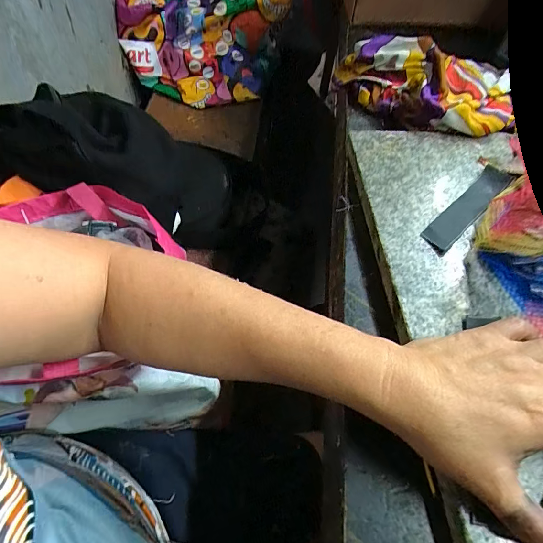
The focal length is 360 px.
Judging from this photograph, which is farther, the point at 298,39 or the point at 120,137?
the point at 298,39

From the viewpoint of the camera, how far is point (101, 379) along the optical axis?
13.26 inches

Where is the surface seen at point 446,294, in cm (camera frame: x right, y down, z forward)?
(14.0, 1.8, 29.1)

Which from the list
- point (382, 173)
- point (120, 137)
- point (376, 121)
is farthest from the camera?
point (120, 137)

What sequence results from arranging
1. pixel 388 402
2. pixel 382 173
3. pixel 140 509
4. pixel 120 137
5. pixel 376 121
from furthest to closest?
pixel 120 137 → pixel 376 121 → pixel 382 173 → pixel 140 509 → pixel 388 402

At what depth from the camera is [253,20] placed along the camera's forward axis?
2.704 ft

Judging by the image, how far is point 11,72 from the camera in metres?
0.525

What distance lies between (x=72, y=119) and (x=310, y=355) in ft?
1.424

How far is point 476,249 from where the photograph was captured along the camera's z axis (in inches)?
12.42

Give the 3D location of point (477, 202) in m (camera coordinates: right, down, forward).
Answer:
(0.195, -0.065, 0.345)

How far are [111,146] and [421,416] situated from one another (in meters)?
0.476

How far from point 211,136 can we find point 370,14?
0.375 meters

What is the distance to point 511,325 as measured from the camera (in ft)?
0.813

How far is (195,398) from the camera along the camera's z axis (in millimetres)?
398

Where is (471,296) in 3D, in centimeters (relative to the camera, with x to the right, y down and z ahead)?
(16.0, 2.0, 29.2)

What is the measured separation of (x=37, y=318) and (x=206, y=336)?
97 millimetres

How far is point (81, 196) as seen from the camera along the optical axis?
1.480ft

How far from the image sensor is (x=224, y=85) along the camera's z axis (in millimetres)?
818

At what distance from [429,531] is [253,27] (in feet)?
3.144

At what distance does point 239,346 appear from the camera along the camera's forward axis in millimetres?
234

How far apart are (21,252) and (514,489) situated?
0.983 ft

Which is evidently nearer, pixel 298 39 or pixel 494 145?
pixel 494 145
